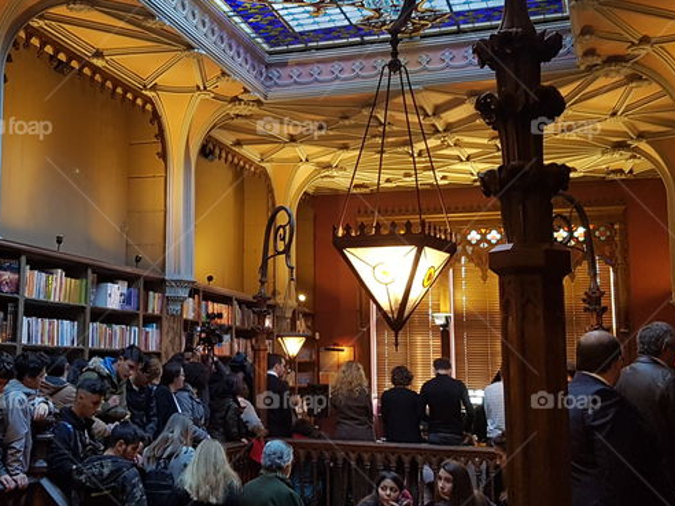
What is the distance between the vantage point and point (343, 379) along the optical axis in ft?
31.9

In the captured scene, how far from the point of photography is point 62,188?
1094 cm

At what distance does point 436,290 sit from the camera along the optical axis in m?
18.3

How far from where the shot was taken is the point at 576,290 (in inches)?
693

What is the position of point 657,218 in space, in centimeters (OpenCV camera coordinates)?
(558, -62, 1734)

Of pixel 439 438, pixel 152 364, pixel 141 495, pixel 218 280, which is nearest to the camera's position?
pixel 141 495

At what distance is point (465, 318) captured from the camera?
716 inches

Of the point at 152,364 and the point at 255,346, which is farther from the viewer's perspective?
the point at 255,346

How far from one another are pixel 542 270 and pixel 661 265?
51.0 feet

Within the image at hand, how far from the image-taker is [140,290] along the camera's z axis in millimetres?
11686

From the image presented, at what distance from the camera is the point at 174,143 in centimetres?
1221

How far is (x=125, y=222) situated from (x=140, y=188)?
50 centimetres

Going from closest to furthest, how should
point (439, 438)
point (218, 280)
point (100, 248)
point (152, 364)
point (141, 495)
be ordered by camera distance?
point (141, 495), point (152, 364), point (439, 438), point (100, 248), point (218, 280)

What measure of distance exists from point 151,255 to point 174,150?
4.61 feet

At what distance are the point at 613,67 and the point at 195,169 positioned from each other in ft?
20.0

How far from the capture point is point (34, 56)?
10.3 meters

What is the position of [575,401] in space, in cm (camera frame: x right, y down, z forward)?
(89, 55, 372)

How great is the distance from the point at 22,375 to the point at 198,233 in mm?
8626

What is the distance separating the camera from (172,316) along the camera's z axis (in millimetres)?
12241

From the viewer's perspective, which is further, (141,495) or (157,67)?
(157,67)

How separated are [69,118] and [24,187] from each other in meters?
1.28

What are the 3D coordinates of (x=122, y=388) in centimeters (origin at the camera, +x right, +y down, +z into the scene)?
(-167, 105, 740)

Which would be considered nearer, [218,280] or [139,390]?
[139,390]
